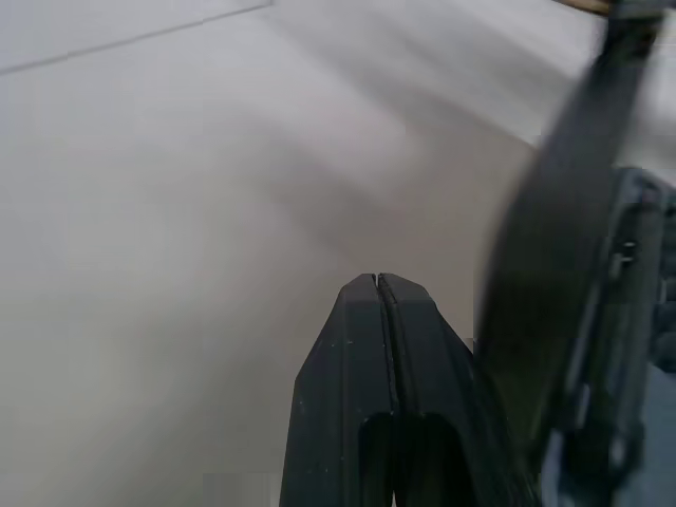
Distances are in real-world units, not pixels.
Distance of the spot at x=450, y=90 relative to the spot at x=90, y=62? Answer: Approx. 18.9 centimeters.
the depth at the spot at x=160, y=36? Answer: Approx. 20.7 centimeters.
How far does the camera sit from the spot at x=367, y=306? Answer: Approx. 7.5 centimeters.
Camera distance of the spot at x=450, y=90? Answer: Approx. 24.9 centimeters.
